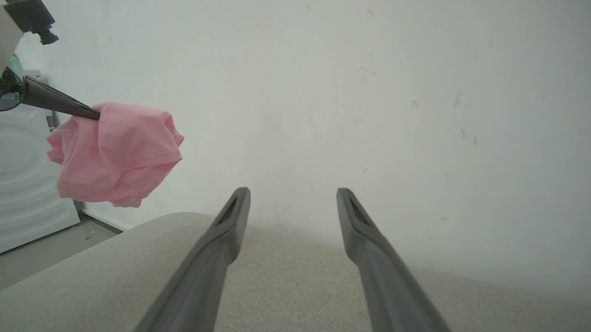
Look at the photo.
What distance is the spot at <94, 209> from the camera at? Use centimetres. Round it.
From the viewpoint of this photo, the spot at <94, 209> is 126 cm away.
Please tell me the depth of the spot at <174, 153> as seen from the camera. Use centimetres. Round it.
The depth of the spot at <174, 153> is 34 cm.
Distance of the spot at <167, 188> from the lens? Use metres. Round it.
The spot at <167, 188> has a depth from the camera of 0.86 m.
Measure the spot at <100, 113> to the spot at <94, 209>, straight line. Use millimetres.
Taking depth into account, the spot at <100, 113> and the spot at <94, 209> are 1324 mm apart.
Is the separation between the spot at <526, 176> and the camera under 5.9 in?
Nope
